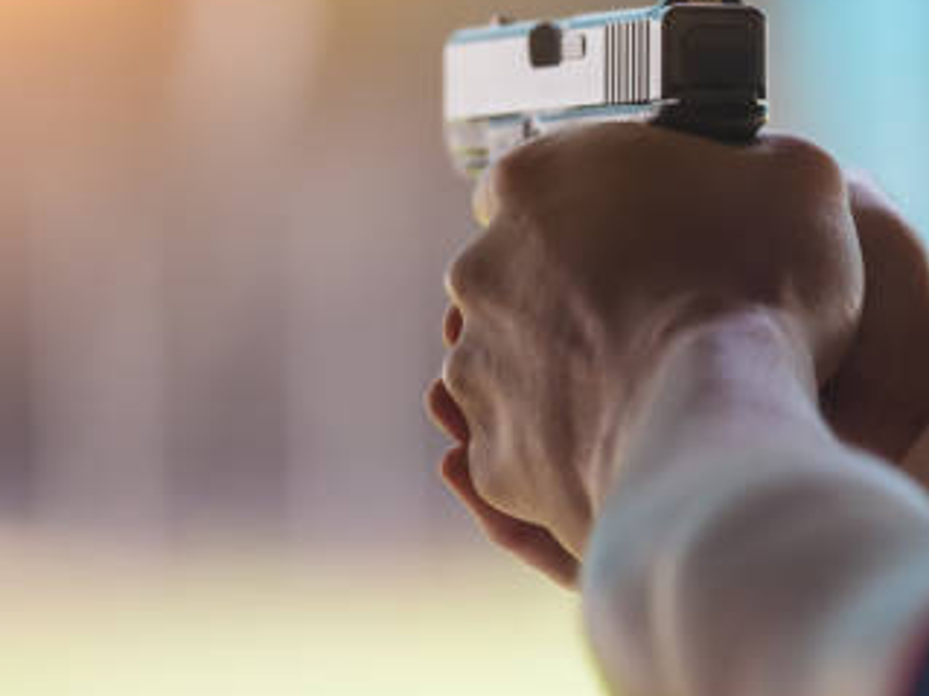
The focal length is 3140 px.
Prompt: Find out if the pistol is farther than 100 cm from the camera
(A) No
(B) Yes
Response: A

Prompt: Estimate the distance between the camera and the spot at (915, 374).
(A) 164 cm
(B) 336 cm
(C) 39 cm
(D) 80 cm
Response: D

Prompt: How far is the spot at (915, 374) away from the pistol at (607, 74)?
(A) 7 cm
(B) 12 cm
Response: B

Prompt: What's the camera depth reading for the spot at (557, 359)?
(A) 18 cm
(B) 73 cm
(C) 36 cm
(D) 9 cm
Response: B

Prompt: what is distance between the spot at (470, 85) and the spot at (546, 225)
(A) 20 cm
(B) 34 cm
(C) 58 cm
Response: A

